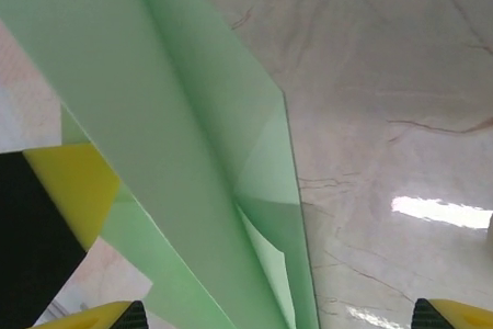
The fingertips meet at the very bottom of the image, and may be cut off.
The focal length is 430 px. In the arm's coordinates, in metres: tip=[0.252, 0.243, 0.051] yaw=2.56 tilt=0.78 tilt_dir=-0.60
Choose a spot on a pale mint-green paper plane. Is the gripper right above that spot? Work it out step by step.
Pale mint-green paper plane: pixel (147, 67)
Going straight down, the gripper lands at: (383, 238)
Offset right in the picture ≈ -0.085 m
Offset up in the picture ≈ 0.037 m
Picture right, in the arm's axes = (cos(yaw), sin(yaw)) = (cos(2.56), sin(2.56)) = (-0.836, 0.549)
Picture up, in the arm's axes = (-sin(yaw), cos(yaw)) = (-0.549, -0.836)
Move = offset right × picture right + offset up × picture up = -0.085 × (-0.836, 0.549) + 0.037 × (-0.549, -0.836) = (0.051, -0.078) m
Goal = tip + move = (0.252, 0.243) + (0.051, -0.078) = (0.303, 0.165) m
Length of the move = √(0.051² + (-0.078)²) = 0.093 m
Lined up (within 0.02 m)? 0.093 ≥ 0.02, so no
